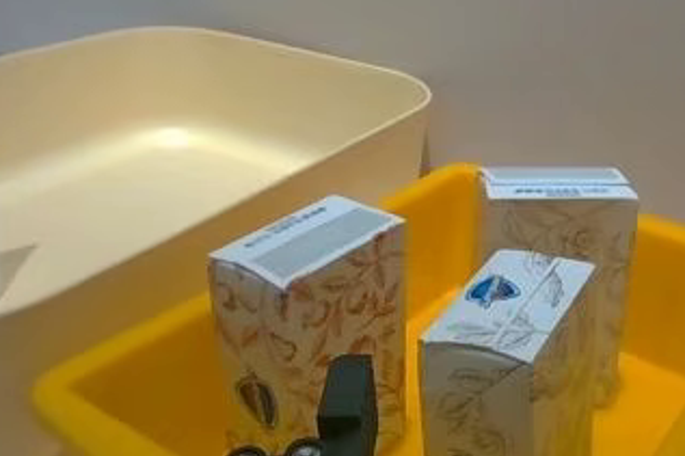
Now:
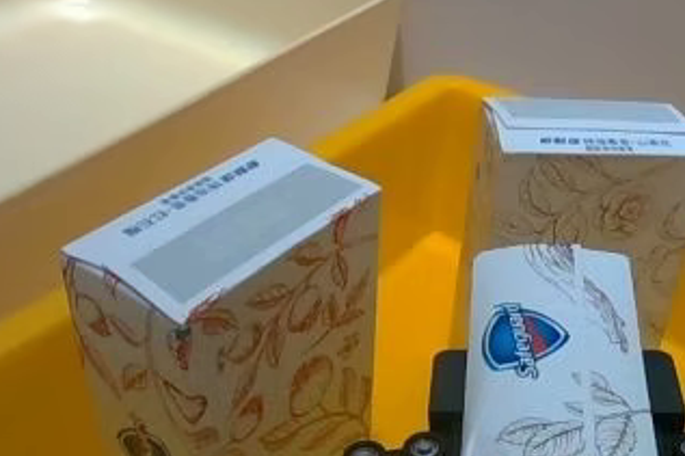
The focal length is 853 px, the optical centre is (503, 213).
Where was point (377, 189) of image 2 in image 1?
[402, 221]
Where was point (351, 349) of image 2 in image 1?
[388, 335]
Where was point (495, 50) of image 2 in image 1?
[501, 150]
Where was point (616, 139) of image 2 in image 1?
[569, 189]
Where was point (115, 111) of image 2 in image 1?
[206, 210]
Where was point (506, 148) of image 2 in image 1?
[491, 197]
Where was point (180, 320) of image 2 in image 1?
[282, 287]
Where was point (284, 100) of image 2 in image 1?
[338, 187]
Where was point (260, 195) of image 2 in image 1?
[327, 225]
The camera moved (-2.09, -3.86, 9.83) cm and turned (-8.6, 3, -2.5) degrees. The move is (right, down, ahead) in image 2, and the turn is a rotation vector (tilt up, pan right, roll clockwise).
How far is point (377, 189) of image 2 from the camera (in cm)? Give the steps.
In image 1: (402, 221)
Lens distortion: small
With the camera's turn undone = (402, 221) rotated by (8.6, -3, 2.5) degrees = (358, 86)
Parallax in y = 86 − 189 = -103 px
Pixels from centre = 86 − 213 = -127 px
Depth = (focal length × move down − pixels from centre × move ahead) ÷ parallax = (853 × (-3.86) − (-127) × 9.83) ÷ (-103) = (-3292.58 − (-1248.41)) ÷ (-103) = -2044.17 ÷ (-103) = 19.8 cm
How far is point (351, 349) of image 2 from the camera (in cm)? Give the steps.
In image 1: (388, 335)
Lens distortion: small
With the camera's turn undone = (388, 335) rotated by (8.6, -3, 2.5) degrees = (341, 201)
Parallax in y = 201 − 349 = -148 px
Pixels from centre = 201 − 213 = -12 px
Depth = (focal length × move down − pixels from centre × move ahead) ÷ parallax = (853 × (-3.86) − (-12) × 9.83) ÷ (-148) = (-3292.58 − (-117.96)) ÷ (-148) = -3174.62 ÷ (-148) = 21.5 cm
